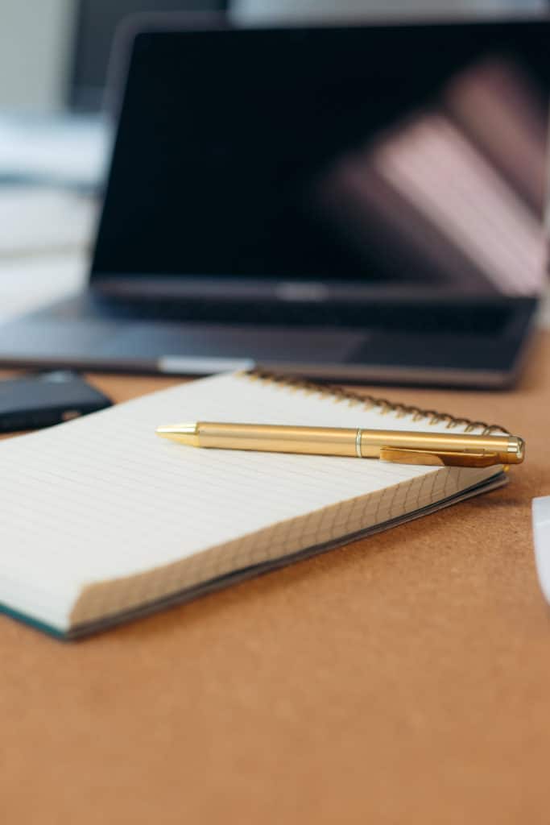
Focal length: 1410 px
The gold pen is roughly 1 centimetre across.
